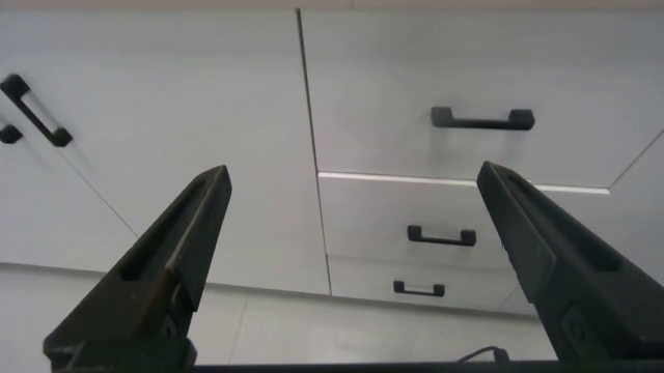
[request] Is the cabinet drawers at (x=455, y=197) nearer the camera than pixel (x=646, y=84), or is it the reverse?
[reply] pixel (x=646, y=84)
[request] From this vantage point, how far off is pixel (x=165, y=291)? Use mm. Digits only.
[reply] 81
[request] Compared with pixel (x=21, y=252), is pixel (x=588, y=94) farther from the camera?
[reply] no
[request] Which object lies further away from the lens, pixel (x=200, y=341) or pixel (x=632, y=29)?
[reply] pixel (x=200, y=341)
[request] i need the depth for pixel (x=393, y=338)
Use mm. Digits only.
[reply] 875
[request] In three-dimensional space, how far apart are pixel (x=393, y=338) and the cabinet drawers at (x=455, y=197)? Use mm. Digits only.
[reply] 538
